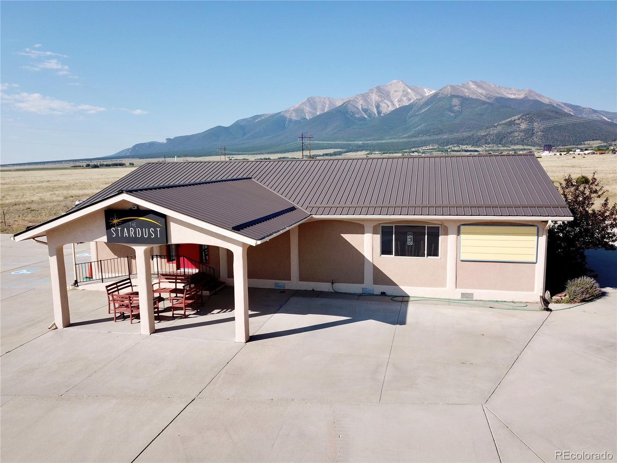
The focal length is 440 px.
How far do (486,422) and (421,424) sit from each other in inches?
40.7

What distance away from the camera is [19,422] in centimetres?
729

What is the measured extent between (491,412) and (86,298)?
12588 millimetres

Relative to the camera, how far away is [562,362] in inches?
359

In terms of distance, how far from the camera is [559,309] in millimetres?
12500

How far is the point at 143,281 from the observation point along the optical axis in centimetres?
1084

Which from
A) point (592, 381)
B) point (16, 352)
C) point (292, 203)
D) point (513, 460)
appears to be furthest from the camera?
point (292, 203)

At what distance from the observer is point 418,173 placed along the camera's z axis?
15.4m

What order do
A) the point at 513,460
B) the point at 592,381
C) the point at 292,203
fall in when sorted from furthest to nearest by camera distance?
the point at 292,203
the point at 592,381
the point at 513,460

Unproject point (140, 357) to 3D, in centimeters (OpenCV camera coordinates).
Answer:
(-371, 278, 967)

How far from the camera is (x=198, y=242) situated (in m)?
10.2

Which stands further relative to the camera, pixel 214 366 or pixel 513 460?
pixel 214 366

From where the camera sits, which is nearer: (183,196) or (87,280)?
(183,196)

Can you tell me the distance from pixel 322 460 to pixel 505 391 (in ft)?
12.5

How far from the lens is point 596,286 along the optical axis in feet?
43.4

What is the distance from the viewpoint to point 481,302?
13.2 m

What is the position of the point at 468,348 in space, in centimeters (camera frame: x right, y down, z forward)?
(359, 264, 986)

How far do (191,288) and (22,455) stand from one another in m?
6.32

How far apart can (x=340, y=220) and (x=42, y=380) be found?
352 inches

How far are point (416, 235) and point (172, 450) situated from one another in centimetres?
944

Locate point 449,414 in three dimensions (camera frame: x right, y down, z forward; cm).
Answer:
(233, 301, 723)

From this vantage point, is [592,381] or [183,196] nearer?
[592,381]

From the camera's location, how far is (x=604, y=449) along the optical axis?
6309 millimetres
